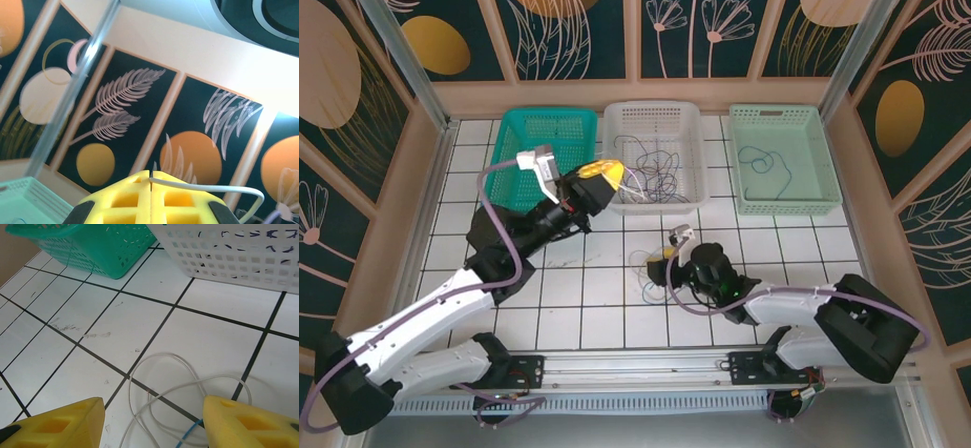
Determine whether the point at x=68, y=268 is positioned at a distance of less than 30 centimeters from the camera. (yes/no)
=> no
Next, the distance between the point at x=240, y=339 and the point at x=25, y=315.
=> Estimated: 37.2 centimeters.
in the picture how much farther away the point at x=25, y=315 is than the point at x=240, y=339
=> 18.2 centimeters, approximately.
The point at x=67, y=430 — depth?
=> Approximately 6.2 centimeters.
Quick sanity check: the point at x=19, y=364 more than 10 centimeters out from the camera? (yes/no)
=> yes
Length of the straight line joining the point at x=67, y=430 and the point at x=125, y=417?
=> It's about 11.9 centimeters.
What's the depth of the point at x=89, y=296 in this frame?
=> Roughly 30.5 centimeters.
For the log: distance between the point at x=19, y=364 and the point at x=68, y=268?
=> Estimated: 22.2 centimeters.
